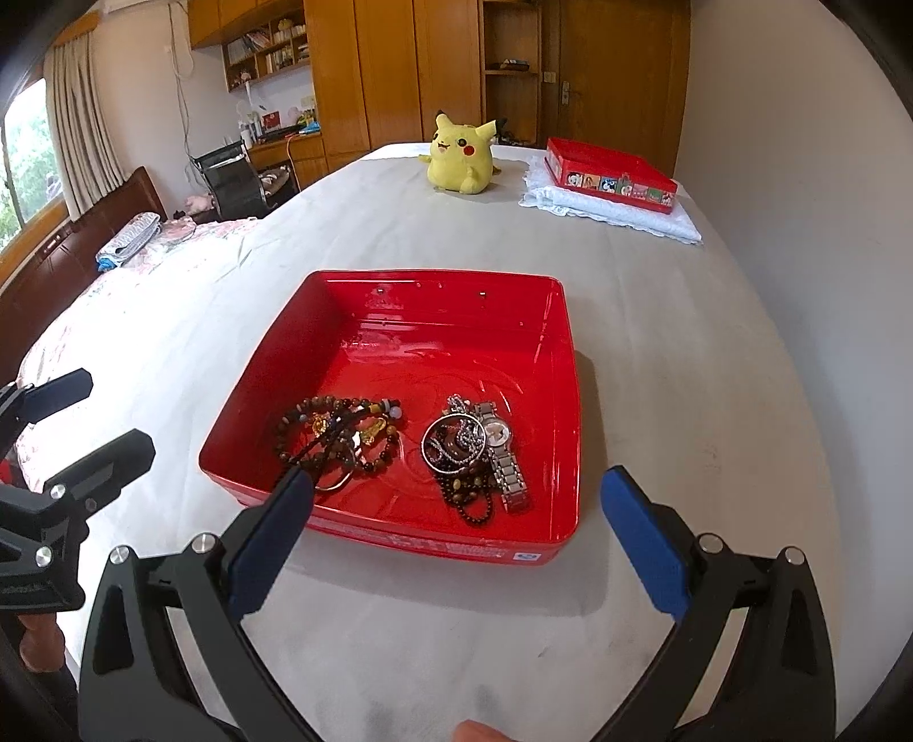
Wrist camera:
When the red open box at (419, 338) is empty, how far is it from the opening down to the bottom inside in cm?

6.1 centimetres

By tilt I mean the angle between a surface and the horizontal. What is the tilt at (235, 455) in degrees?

87°

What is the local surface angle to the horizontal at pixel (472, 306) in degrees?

78°

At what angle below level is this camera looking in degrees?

49°

